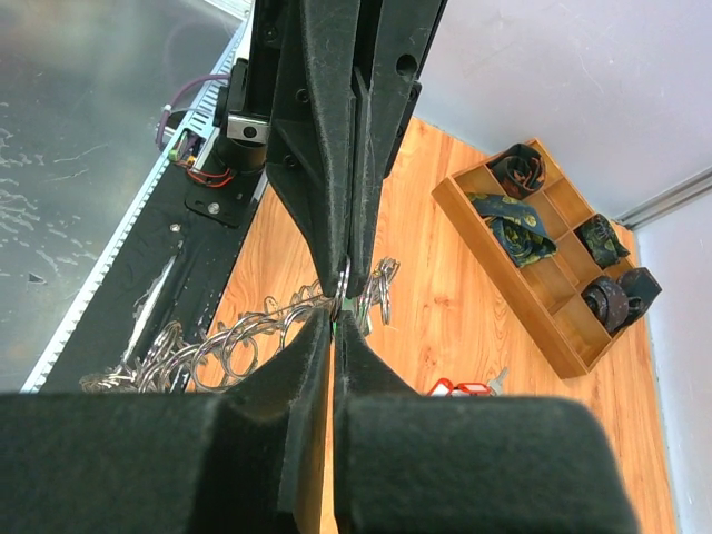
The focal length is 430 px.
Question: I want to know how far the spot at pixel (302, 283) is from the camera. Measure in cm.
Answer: About 53.7 centimeters.

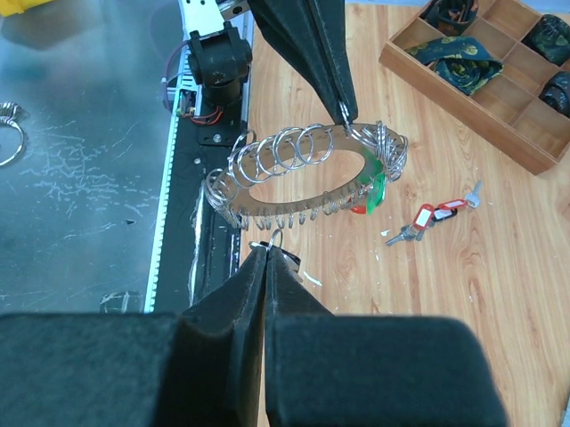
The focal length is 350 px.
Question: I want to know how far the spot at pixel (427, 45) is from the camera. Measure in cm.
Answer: About 62.3 centimeters.

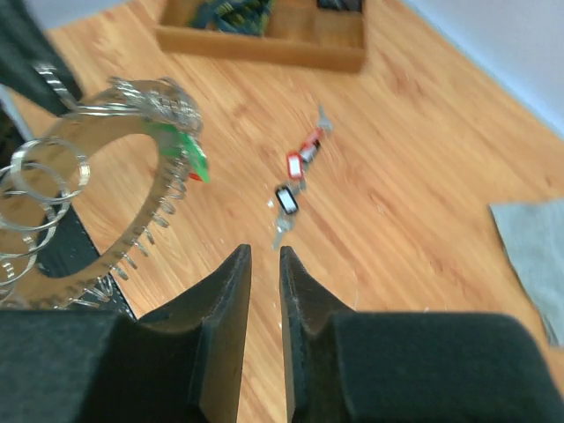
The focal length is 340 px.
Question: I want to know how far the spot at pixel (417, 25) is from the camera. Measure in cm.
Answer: About 66.3 centimeters.

